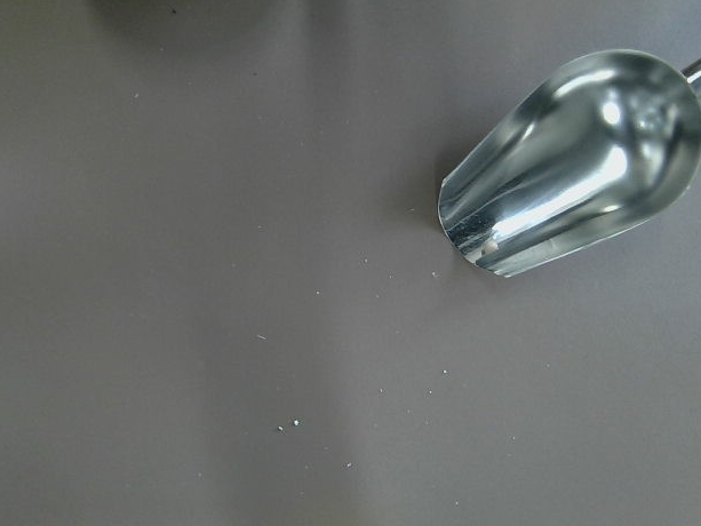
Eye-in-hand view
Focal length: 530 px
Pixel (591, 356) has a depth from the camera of 0.334 m.
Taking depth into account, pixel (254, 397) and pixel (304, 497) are 0.074 m apart.
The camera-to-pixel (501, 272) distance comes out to 0.324 m.
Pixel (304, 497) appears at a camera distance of 0.349 m.
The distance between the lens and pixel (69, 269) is 0.347 m.
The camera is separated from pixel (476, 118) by 0.328 m.
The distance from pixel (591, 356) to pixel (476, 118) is 0.166 m.
